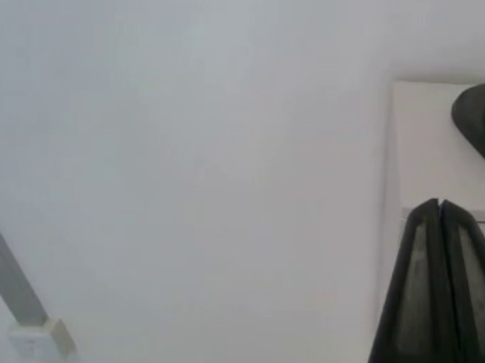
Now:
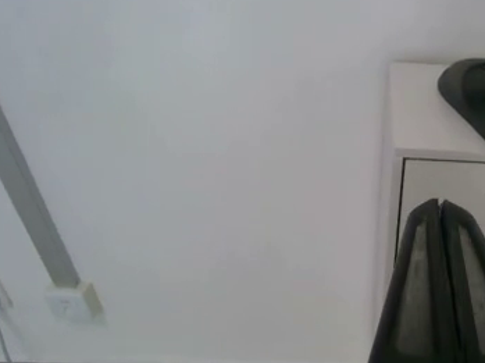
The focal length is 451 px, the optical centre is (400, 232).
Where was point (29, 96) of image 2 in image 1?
out of view
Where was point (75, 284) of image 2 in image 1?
[42, 322]
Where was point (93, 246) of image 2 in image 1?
[61, 282]
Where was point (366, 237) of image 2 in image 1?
[366, 272]
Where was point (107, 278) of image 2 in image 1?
[78, 315]
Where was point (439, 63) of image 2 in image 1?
[452, 82]
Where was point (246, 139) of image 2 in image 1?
[229, 166]
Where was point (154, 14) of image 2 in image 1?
[118, 24]
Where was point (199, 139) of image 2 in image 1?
[175, 166]
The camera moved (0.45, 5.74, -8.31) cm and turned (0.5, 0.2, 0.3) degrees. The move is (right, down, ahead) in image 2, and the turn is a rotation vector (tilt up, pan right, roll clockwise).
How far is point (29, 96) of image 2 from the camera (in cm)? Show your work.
Match in image 1: out of view, so can't triangulate
Depth by eye ≈ 59.2 cm
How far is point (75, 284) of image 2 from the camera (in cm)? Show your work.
Match in image 1: (42, 322)
Lens distortion: too large to triangulate
Depth by eye ≈ 75.7 cm
